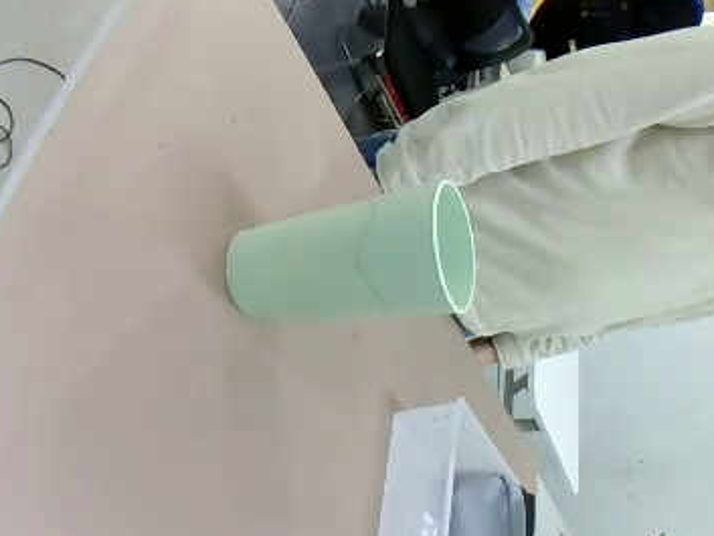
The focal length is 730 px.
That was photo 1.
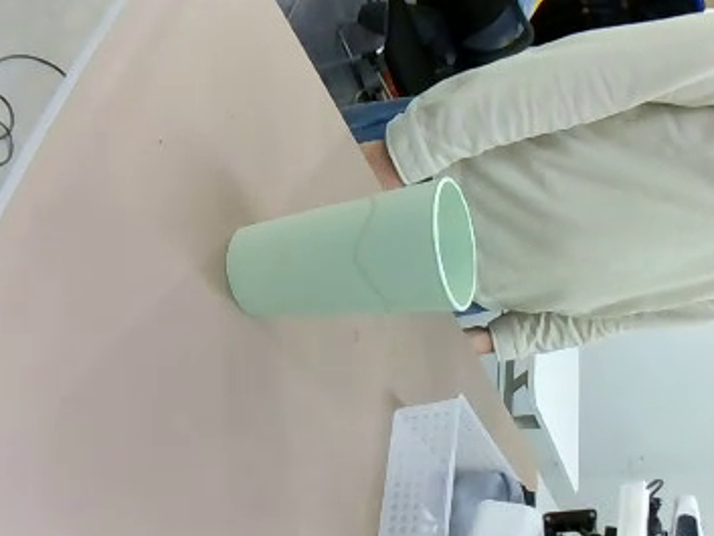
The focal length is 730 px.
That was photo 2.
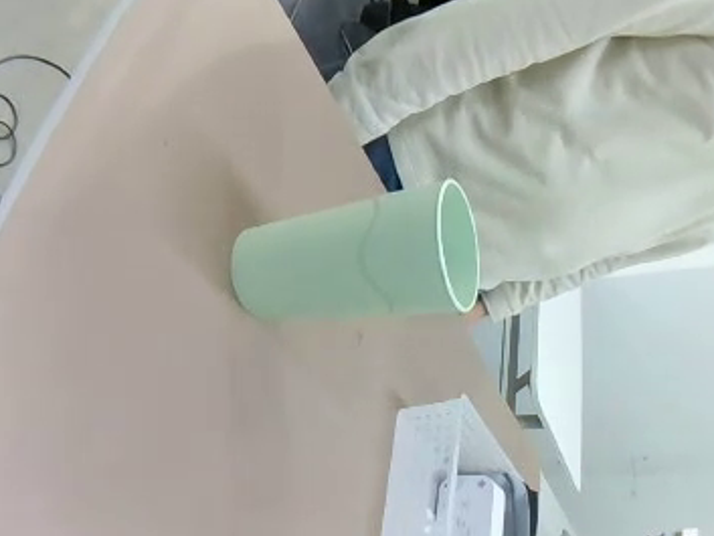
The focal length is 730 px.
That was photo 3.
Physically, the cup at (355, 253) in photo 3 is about 174 mm in length.
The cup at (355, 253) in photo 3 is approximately 75 mm in width.
